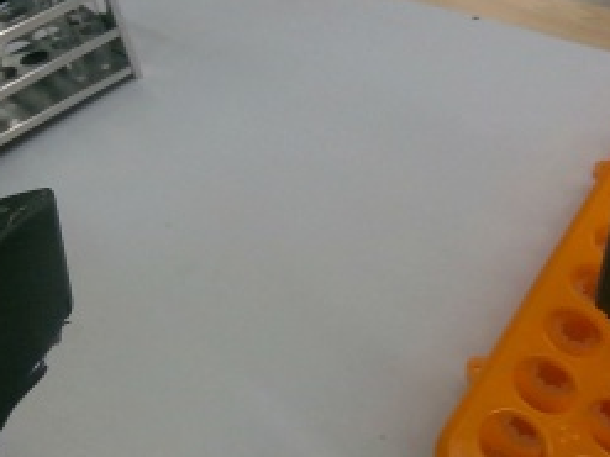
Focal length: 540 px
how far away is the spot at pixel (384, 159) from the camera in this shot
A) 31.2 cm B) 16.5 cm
A
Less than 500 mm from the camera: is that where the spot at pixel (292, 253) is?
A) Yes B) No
A
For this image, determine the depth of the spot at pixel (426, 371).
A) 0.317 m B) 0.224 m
B
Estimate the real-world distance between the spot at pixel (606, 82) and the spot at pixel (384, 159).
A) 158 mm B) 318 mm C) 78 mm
A
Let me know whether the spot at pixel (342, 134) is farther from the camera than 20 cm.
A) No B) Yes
B
